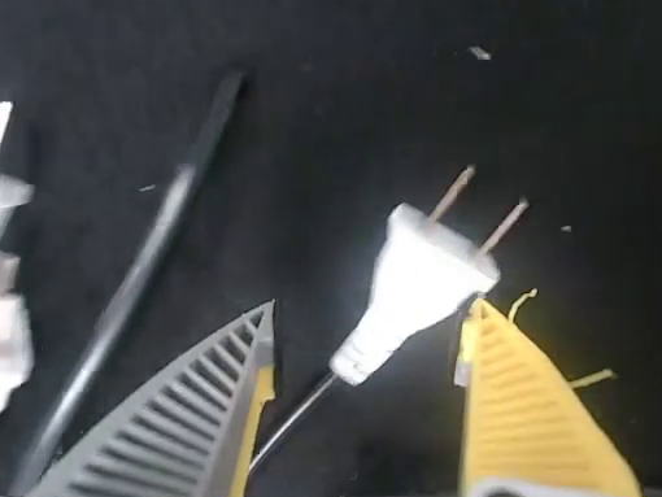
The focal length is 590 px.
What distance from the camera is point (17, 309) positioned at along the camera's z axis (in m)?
0.13

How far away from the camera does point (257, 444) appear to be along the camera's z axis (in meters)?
0.14

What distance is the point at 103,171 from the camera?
4.68 inches

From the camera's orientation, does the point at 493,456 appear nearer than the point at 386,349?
Yes

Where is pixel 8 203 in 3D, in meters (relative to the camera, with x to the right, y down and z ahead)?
(-0.064, -0.009, 0.119)

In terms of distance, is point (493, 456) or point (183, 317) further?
point (183, 317)

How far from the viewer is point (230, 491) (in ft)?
0.30

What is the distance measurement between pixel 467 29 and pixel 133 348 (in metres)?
0.10

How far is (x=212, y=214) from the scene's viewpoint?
12.2cm

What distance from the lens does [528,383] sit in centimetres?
10.0

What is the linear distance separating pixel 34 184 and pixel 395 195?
0.07m

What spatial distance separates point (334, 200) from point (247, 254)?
0.86 inches

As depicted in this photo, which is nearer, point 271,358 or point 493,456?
point 493,456

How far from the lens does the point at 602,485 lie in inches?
3.14

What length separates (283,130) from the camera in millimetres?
117

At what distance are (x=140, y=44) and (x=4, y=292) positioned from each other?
59 mm

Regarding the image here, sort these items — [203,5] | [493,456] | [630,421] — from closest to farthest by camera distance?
1. [493,456]
2. [203,5]
3. [630,421]

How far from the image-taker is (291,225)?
12.2 cm

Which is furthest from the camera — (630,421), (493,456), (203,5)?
(630,421)

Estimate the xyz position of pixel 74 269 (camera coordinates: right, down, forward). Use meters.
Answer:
(-0.053, 0.004, 0.124)

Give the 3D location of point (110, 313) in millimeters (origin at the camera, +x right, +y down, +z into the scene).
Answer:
(-46, 14, 126)

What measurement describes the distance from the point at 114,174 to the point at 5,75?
1.06 inches
